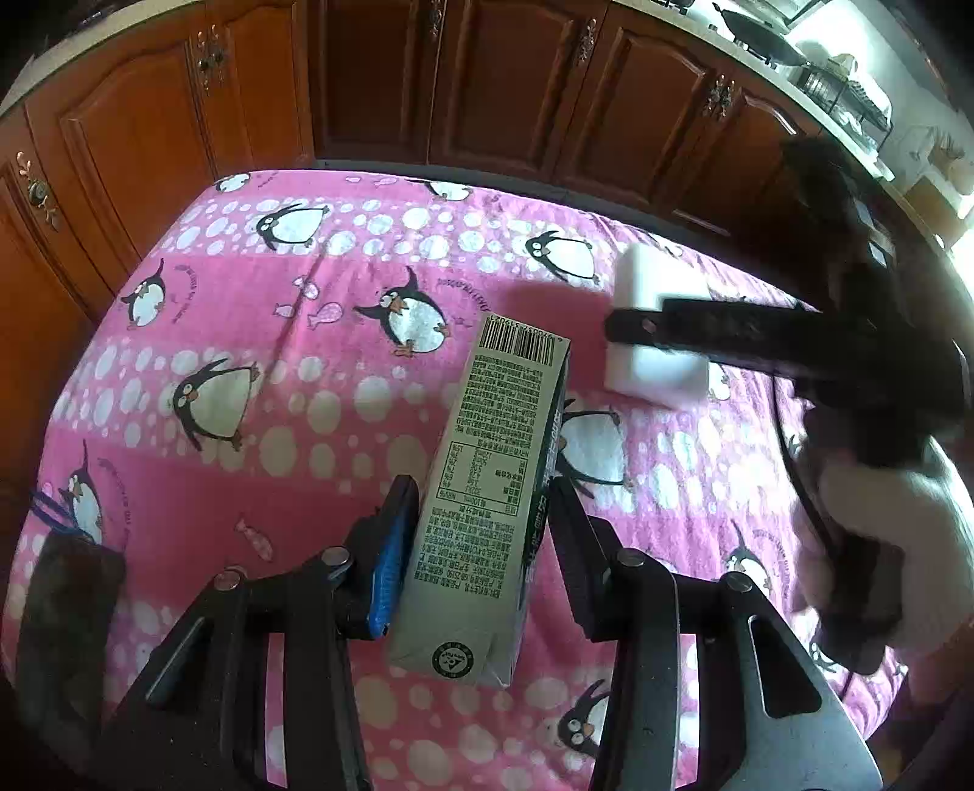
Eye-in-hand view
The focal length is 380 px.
To hide the part of the pink penguin cloth at x=244, y=365, which half of the photo should you cover, the right or left?
[A] left
[B] right
[A] left
If you swept your gaze across the photo from one side edge to the other, which edge, left or right, should you start from to reach the pink penguin cloth at x=244, y=365 as early as possible?
[A] right
[B] left
[B] left
